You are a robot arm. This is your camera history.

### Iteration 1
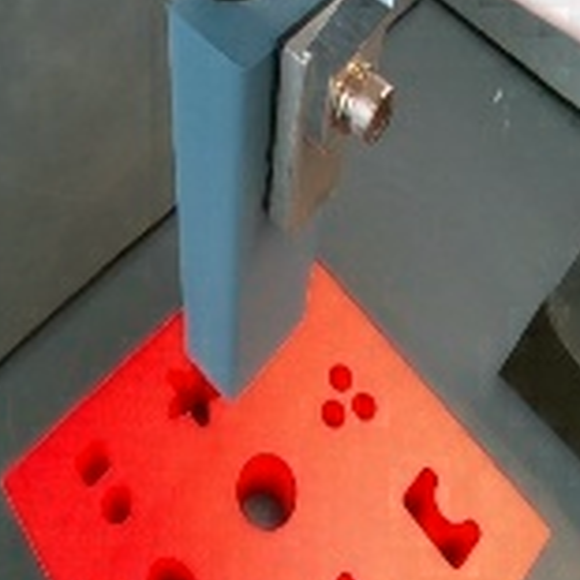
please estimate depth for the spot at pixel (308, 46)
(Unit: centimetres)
around 11.8 cm
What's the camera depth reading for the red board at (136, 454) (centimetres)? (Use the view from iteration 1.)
around 34.5 cm

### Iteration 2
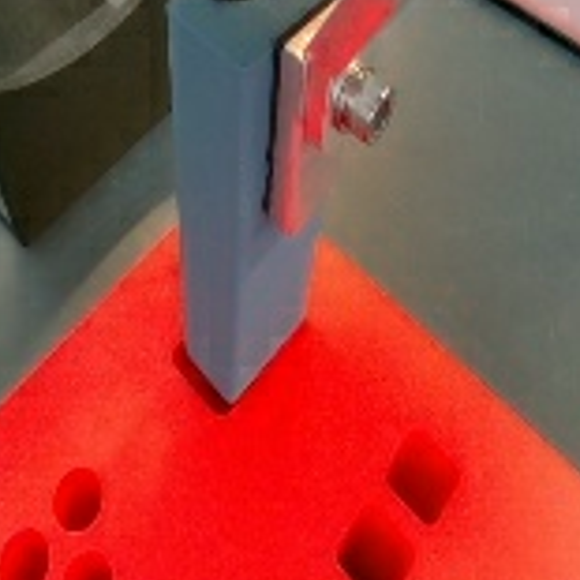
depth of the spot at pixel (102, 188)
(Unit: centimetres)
around 29.0 cm
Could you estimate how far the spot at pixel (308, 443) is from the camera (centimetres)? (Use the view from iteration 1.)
around 35.9 cm
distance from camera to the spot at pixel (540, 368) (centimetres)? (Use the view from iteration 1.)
around 41.7 cm
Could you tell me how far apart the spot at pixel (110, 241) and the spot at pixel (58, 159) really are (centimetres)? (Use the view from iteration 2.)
around 3.8 cm
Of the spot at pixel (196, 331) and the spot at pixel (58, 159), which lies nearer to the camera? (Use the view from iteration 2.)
the spot at pixel (196, 331)
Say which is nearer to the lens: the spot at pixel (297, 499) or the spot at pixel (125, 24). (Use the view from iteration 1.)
the spot at pixel (297, 499)
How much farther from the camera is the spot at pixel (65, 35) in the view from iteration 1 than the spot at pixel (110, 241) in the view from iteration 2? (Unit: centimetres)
13.5 cm
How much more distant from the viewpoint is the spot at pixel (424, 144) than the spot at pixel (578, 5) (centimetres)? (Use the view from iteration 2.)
around 25.5 cm
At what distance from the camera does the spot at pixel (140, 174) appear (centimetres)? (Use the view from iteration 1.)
around 46.3 cm
